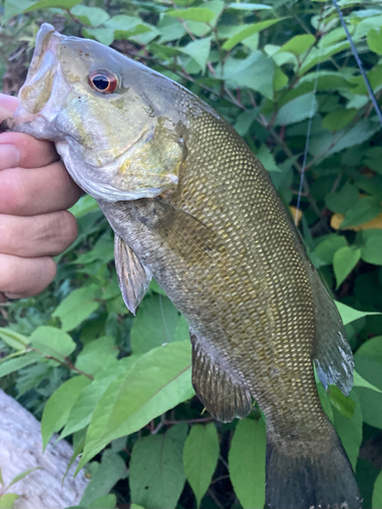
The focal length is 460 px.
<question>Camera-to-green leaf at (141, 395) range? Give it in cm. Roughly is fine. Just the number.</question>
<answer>23</answer>
